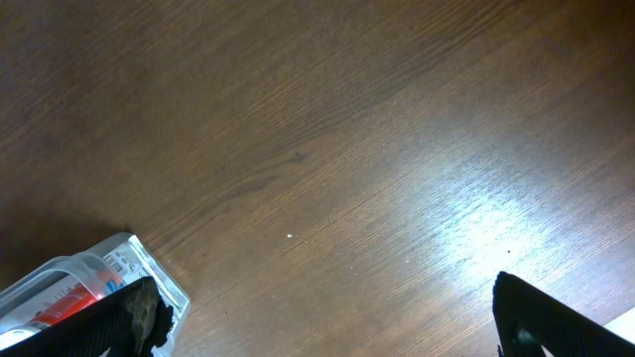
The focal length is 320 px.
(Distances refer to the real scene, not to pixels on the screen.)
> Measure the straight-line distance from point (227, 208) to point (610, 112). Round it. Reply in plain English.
That's roughly 42 centimetres.
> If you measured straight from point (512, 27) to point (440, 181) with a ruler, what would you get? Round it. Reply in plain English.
Approximately 17 centimetres.
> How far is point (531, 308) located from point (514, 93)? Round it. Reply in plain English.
Roughly 33 centimetres.
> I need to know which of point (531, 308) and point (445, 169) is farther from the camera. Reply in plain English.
Point (445, 169) is farther.
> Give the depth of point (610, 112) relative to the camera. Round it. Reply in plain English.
Close to 34 centimetres.
